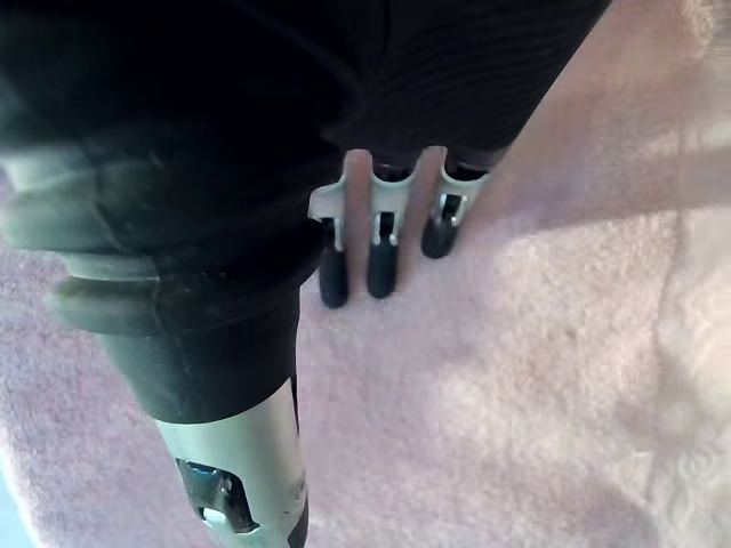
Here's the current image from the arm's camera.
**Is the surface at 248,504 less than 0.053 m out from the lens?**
nope

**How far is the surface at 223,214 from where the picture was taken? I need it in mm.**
That's 51 mm.

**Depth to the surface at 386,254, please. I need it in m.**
The surface at 386,254 sits about 0.19 m away.

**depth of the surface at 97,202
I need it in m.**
0.04 m from the camera.

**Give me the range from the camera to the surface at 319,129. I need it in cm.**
Maybe 6 cm.

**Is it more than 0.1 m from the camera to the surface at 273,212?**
nope

